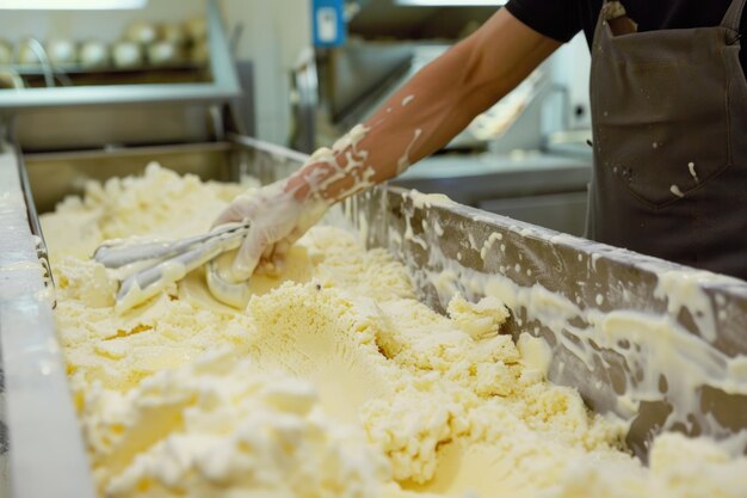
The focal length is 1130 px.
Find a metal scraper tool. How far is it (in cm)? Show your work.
Position in the image: (172, 265)
Edge pixels: (94, 259), (240, 245)
Size in the image = √((240 − 94)² + (259 − 245)²) = 147 px
Actual size ≈ 19.0 cm
Depth = focal length × actual size ÷ size in the image = 1130 × 19.0 ÷ 147 = 146.1 cm
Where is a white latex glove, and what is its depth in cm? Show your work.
Position in the image: (269, 226)
Edge pixels: (222, 275), (315, 198)
Size in the image = √((315 − 222)² + (275 − 198)²) = 121 px
Actual size ≈ 16.0 cm
Depth = focal length × actual size ÷ size in the image = 1130 × 16.0 ÷ 121 = 149.4 cm
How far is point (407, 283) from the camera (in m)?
1.497
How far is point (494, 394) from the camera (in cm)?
121.0
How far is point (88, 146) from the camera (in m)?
2.241
